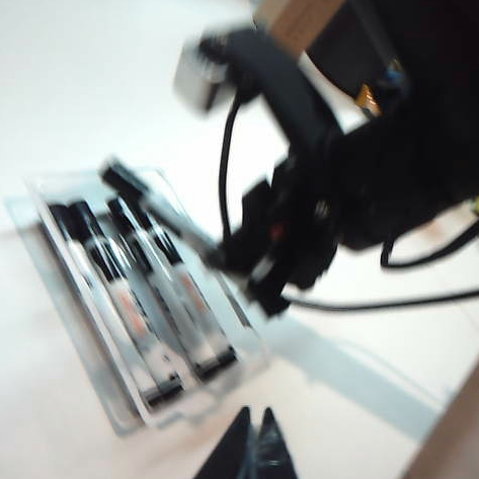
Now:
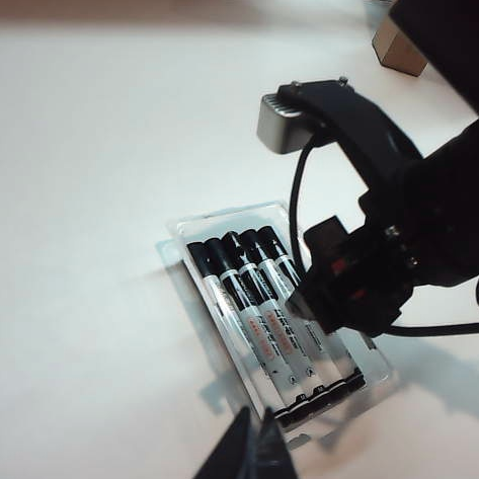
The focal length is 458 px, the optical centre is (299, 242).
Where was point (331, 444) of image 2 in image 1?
[203, 421]
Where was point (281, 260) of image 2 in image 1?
[155, 233]
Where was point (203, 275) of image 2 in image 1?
[66, 241]
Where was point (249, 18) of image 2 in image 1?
out of view
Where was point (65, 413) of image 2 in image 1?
out of view
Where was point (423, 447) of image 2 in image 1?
[287, 419]
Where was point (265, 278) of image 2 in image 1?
[139, 250]
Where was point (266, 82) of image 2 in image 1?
[143, 38]
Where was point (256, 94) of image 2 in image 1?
[131, 49]
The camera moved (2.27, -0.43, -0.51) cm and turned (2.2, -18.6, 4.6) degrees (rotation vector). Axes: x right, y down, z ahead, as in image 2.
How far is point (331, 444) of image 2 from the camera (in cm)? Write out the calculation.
Match in image 1: (203, 421)
Lens distortion: small
With the camera's turn undone = (203, 421) rotated by (-2.2, 18.6, -4.6) degrees = (368, 441)
Shift in x = 368 - 331 = 37 px
Pixels from centre = 368 - 299 = 69 px
Depth = (focal length * move right - pixels from centre * move ahead) / shift = (458 * 2.27 - 69 * (-0.51)) / 37 = (1039.66 - (-35.19)) / 37 = 1074.85 / 37 = 29.0 cm
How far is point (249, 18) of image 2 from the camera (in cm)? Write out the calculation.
Match in image 1: out of view, so can't triangulate
Depth: about 62.4 cm
